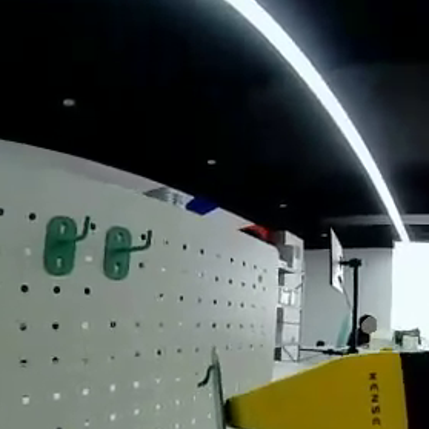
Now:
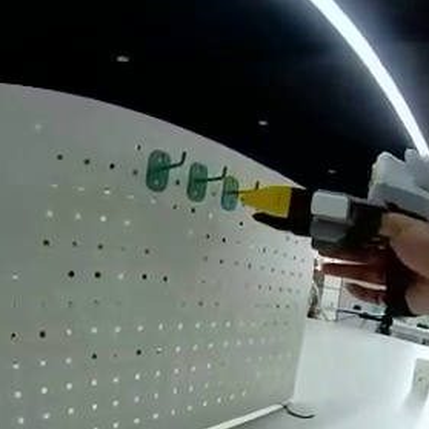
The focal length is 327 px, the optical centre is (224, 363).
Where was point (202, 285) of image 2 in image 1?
[137, 388]
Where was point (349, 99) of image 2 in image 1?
[298, 129]
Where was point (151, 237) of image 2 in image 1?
[60, 340]
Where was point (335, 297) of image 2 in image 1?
[296, 332]
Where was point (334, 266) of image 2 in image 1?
moved
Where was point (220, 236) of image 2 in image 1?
[155, 319]
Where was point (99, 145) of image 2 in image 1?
out of view
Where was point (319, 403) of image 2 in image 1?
out of view
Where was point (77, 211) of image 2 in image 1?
out of view
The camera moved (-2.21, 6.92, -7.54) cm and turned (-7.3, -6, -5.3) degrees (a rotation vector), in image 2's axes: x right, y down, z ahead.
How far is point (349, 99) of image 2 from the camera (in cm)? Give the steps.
In image 1: (298, 129)
Lens distortion: too large to triangulate
Estimated depth ~ 212.7 cm
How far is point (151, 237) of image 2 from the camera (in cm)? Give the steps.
In image 1: (60, 340)
Lens distortion: too large to triangulate
Estimated depth ~ 30.0 cm
